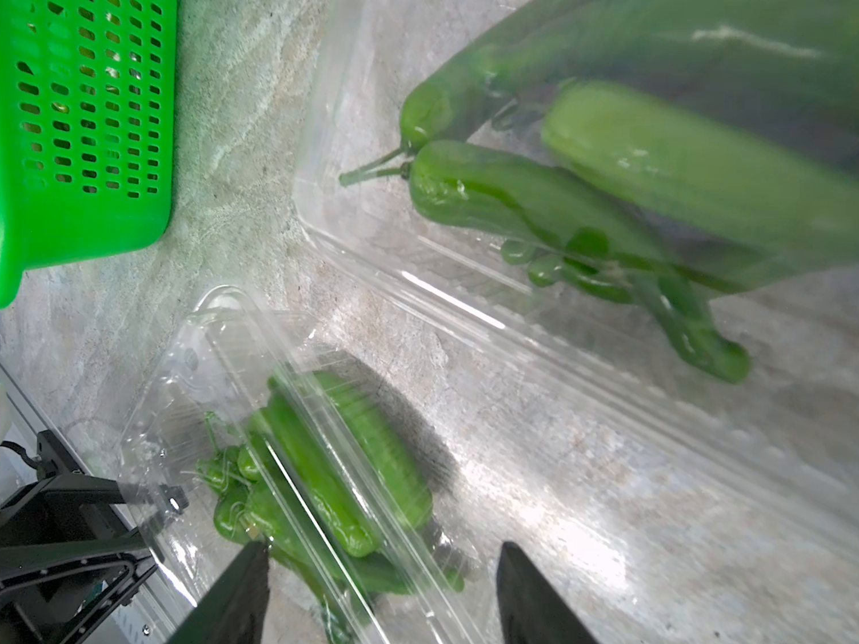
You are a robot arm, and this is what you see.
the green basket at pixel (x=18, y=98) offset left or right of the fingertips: 6.2 inches left
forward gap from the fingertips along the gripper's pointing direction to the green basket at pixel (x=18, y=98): 4.8 inches
